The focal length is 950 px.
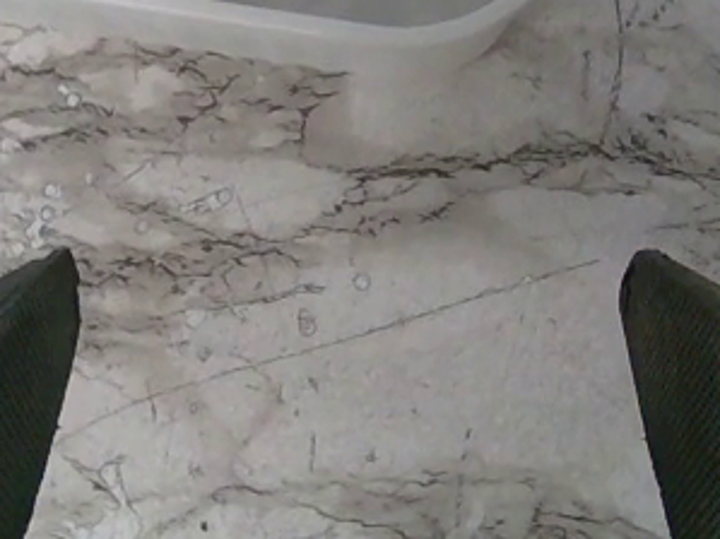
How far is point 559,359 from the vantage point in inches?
11.79

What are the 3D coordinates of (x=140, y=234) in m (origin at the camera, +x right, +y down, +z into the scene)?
(-0.072, -0.012, 0.314)

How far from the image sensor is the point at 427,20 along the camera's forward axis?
315mm

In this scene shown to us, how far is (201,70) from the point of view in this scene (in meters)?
0.321

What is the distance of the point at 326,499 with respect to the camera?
298 mm

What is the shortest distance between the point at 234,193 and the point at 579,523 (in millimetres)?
149

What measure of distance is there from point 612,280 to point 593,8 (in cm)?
9.3

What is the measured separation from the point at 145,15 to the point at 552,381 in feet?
0.542

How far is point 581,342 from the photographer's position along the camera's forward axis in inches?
11.80

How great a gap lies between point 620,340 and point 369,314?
7.9cm

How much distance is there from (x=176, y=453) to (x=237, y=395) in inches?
1.01

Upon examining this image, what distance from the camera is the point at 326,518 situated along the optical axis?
29.8 centimetres

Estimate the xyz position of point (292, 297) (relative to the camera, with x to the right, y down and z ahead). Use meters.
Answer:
(-0.022, 0.008, 0.308)

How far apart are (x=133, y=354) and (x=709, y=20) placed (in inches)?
8.70

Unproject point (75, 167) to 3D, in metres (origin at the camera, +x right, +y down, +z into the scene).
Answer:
(-0.096, -0.035, 0.319)

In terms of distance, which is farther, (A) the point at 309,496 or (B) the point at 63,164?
(B) the point at 63,164

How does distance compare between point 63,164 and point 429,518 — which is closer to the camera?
point 429,518

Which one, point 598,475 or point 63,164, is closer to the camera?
point 598,475

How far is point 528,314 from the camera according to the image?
302mm

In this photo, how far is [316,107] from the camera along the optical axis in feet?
1.038

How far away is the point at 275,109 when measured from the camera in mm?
317
